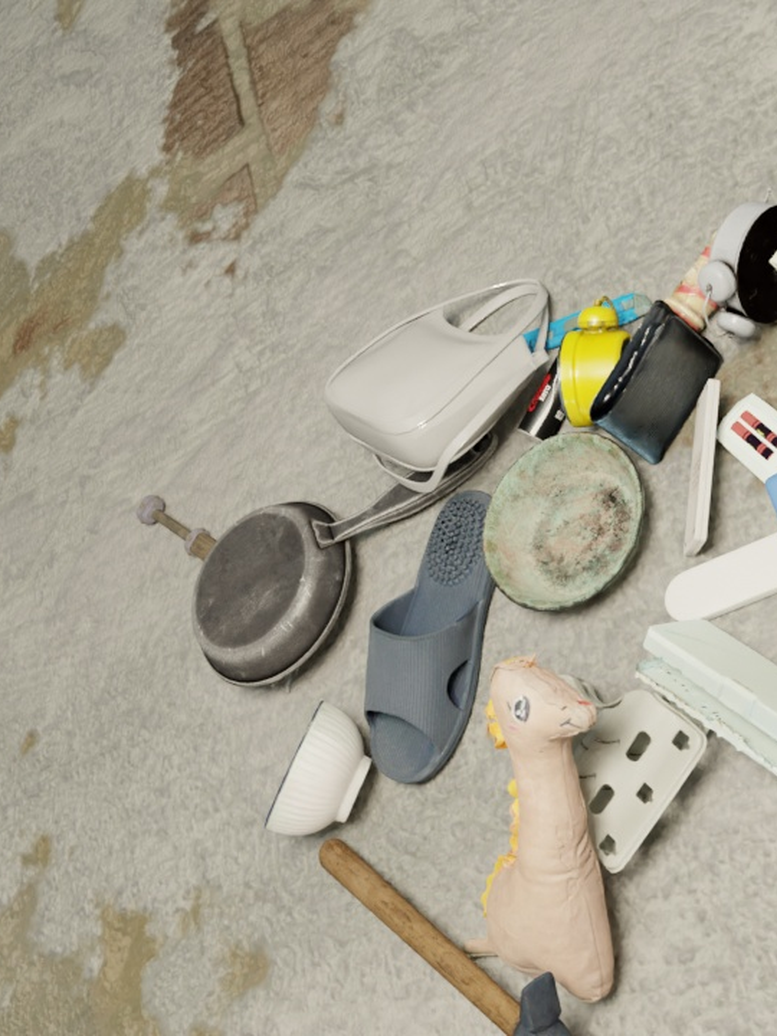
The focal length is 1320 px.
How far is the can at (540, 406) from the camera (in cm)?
116.9
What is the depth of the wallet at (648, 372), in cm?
107.8
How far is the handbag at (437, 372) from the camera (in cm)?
119.7
